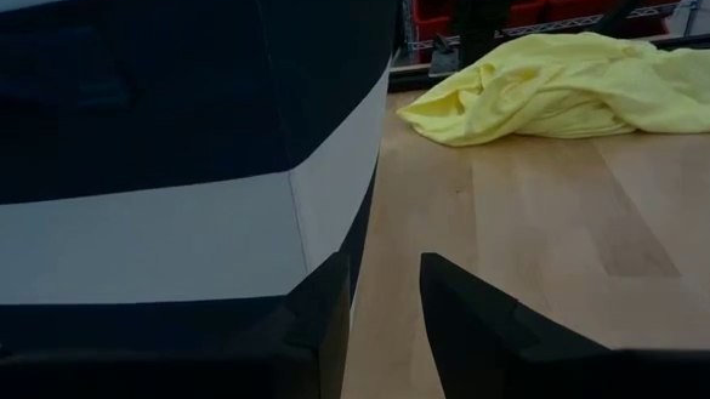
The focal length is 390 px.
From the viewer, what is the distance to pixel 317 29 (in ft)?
0.472

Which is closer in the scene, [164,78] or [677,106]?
[164,78]

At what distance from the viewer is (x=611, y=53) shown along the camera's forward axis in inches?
18.75

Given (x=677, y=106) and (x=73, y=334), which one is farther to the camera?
(x=677, y=106)

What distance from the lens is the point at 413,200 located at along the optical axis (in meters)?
0.407

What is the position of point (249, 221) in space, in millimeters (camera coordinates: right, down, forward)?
(-43, 9, 160)

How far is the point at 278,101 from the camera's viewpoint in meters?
0.130

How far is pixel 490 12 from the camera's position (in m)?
0.615

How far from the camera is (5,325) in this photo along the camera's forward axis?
0.226 meters

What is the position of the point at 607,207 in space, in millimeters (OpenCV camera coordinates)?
(222, 8, 344)

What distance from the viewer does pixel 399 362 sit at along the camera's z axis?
0.820ft

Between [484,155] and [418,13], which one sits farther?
[418,13]

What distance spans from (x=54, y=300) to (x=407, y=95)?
0.607m

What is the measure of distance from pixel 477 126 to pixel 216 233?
1.302 ft

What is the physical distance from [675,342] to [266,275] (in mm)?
240

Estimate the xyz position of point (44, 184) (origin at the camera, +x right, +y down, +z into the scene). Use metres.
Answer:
(-0.125, -0.006, 0.155)

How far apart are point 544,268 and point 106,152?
0.290 meters

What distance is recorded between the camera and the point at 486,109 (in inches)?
19.13

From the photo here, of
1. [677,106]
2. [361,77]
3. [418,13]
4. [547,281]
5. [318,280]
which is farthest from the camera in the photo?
[418,13]

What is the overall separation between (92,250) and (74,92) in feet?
0.271

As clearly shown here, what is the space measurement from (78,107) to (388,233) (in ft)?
0.900

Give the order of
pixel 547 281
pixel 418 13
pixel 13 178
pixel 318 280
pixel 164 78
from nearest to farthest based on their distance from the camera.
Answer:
pixel 318 280
pixel 164 78
pixel 13 178
pixel 547 281
pixel 418 13

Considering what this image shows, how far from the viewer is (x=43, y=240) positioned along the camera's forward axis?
17.6 cm
